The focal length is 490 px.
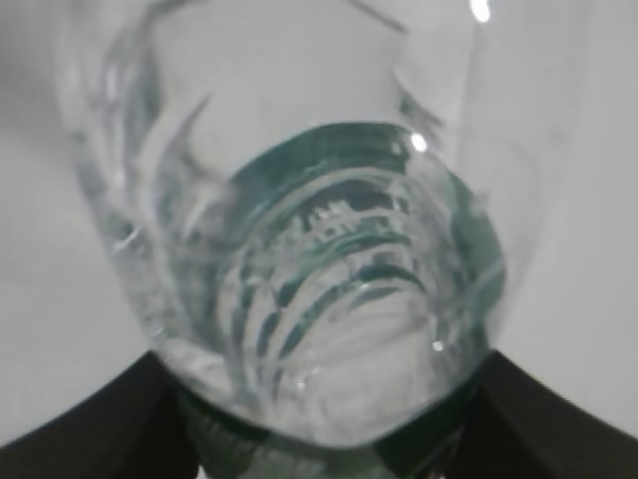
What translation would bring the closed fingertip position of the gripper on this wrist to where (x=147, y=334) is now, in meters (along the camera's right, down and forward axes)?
(-0.078, 0.026, 0.102)

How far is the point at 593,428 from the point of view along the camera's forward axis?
7.0 centimetres

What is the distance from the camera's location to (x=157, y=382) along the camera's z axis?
3.24 inches

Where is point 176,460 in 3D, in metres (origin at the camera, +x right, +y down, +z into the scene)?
(-0.025, 0.041, 0.085)

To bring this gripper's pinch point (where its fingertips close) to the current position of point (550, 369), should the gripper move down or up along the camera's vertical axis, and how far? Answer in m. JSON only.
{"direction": "down", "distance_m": 0.086}

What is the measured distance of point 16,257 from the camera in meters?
0.184

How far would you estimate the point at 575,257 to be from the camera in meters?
0.385

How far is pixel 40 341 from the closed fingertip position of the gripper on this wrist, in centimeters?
12.9

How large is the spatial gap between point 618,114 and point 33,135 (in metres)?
0.411

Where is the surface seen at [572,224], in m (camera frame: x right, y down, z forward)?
(0.201, 0.002, 0.394)

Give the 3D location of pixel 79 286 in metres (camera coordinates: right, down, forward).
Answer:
(-0.099, 0.027, 0.202)

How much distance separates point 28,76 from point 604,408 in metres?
0.390

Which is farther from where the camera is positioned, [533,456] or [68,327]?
[68,327]

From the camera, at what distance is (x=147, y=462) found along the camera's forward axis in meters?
0.069

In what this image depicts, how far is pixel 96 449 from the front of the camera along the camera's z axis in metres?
0.064

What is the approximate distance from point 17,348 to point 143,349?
0.174 feet

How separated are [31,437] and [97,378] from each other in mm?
156

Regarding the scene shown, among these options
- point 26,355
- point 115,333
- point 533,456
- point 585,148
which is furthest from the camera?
point 585,148

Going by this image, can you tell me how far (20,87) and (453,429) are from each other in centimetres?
18.7

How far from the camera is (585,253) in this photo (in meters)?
0.381

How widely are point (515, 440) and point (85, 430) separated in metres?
0.060

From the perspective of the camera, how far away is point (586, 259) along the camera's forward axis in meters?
0.380

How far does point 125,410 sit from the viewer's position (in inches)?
2.92

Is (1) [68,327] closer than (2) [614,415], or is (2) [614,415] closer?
(1) [68,327]

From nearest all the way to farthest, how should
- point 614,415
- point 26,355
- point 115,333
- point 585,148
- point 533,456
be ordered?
point 533,456 → point 26,355 → point 115,333 → point 614,415 → point 585,148

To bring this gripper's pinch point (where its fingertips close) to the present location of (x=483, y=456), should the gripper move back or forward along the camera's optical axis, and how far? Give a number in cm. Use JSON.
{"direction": "back", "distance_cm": 4.1}

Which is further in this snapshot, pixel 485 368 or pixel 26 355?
pixel 26 355
